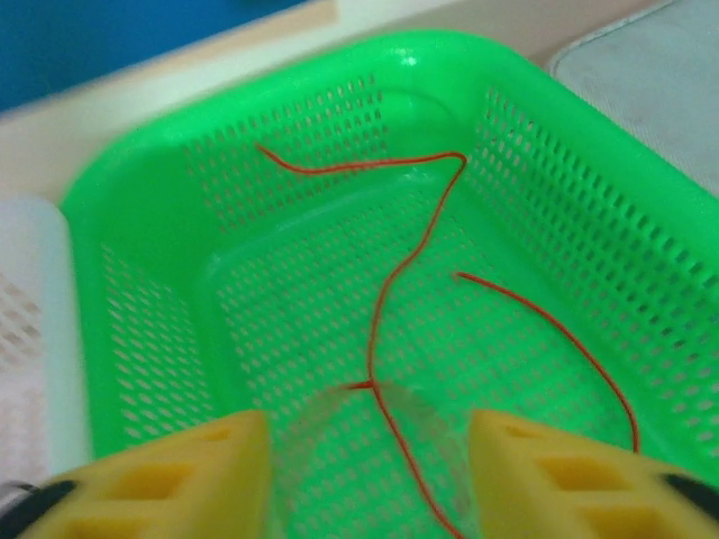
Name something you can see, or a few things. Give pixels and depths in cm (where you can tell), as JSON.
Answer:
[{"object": "green basket", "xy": [225, 124], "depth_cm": 25.9}, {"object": "red wire", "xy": [370, 341]}]

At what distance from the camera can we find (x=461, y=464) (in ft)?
0.721

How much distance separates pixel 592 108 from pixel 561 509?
0.213 metres

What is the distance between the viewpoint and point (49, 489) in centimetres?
6.2

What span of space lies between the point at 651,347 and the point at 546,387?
0.054 metres

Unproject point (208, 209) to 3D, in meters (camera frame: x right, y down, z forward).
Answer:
(-0.099, -0.039, 0.287)

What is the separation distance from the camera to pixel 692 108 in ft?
0.732

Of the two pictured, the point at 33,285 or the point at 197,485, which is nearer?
the point at 197,485

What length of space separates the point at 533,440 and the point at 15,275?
0.877ft

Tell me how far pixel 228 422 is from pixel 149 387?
0.135 m

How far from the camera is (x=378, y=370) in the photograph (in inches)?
9.90

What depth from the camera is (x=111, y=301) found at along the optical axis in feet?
0.669

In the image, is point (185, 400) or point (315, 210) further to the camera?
point (315, 210)

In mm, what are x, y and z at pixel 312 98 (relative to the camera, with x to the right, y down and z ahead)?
(-29, -104, 270)

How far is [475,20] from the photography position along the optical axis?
31.3 centimetres

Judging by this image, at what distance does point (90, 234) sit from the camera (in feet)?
0.708

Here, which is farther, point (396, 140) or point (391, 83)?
point (396, 140)

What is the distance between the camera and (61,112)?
231 millimetres
